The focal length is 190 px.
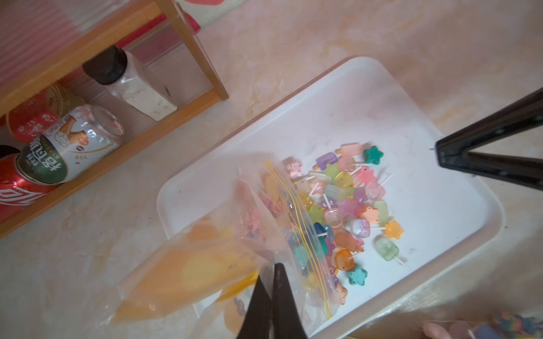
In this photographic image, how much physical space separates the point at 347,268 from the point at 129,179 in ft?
1.13

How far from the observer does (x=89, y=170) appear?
0.954 feet

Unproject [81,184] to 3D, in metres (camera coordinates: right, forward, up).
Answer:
(-0.287, 0.291, -0.026)

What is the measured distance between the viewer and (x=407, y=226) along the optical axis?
23.6 centimetres

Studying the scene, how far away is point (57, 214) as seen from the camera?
12.40 inches

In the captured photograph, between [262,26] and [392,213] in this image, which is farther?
[262,26]

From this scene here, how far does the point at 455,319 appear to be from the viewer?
212mm

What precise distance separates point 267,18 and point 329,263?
1.228 ft

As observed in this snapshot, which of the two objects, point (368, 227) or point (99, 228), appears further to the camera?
point (99, 228)

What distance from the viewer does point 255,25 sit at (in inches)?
13.06

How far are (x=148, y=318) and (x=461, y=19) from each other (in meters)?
0.60

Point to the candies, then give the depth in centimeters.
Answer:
[346, 205], 25.0 centimeters

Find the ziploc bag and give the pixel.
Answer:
(206, 263)

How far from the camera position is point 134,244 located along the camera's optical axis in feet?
0.94

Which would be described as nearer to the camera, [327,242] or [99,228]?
[327,242]

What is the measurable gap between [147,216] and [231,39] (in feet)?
1.01

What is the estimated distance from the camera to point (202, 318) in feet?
0.81

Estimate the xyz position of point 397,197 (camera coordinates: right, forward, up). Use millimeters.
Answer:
(166, 243, -37)

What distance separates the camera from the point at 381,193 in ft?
0.81
